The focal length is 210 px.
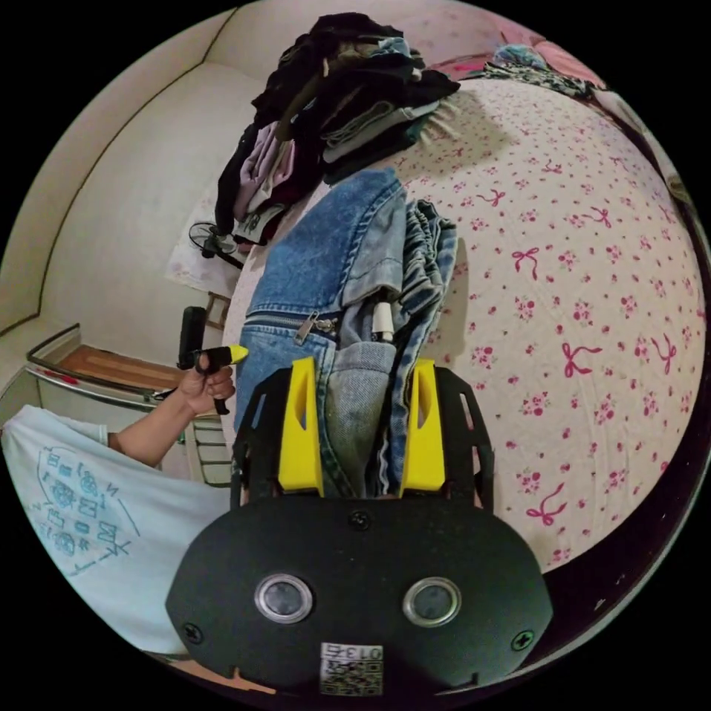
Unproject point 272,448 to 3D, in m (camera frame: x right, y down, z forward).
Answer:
(-0.031, 0.034, 0.069)

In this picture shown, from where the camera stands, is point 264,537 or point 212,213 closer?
point 264,537

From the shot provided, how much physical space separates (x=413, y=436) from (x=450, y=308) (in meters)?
0.17

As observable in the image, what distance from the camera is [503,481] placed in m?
0.13

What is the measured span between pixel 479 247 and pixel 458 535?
9.80 inches

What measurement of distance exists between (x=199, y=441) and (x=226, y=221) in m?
1.07

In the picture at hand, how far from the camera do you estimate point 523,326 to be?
14.7cm

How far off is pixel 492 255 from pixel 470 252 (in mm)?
25

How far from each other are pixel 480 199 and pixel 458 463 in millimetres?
297

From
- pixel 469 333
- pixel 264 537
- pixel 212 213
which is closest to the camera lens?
pixel 264 537

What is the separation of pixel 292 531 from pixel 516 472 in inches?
7.04

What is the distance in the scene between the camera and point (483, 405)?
0.525 ft

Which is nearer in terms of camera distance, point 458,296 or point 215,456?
point 458,296

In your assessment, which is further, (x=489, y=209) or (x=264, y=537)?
(x=489, y=209)

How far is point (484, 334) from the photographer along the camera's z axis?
0.565 ft

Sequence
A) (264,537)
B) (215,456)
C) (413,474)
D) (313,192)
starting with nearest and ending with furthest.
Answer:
(264,537) → (413,474) → (313,192) → (215,456)

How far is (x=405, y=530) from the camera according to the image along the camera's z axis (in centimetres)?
4.1

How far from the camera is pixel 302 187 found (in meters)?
0.58

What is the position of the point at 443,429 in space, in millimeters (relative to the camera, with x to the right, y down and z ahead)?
(34, 28, 73)

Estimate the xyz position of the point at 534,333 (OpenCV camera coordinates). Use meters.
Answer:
(0.154, -0.020, 0.140)

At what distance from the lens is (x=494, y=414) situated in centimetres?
15.1

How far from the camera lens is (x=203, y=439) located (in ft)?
3.01

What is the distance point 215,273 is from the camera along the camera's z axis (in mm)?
1885
